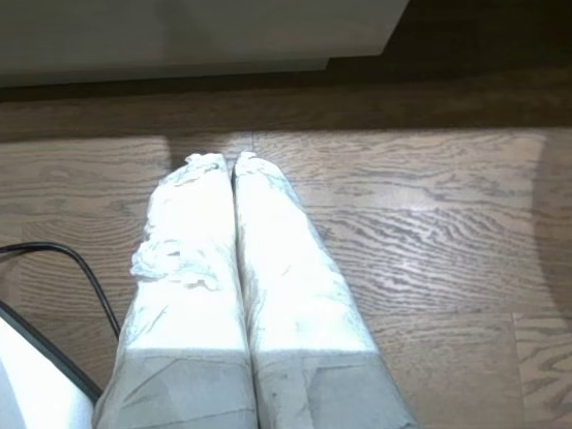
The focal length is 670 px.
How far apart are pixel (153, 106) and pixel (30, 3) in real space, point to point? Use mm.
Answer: Roughly 275 millimetres.
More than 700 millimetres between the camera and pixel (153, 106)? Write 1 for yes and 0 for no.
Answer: 1
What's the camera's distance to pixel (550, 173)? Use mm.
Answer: Depth: 914 millimetres.
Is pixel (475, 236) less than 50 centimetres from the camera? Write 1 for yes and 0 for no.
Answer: 0
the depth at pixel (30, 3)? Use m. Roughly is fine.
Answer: Looks like 0.64 metres.
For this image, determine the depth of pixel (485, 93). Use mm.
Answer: The camera is 930 millimetres from pixel (485, 93).
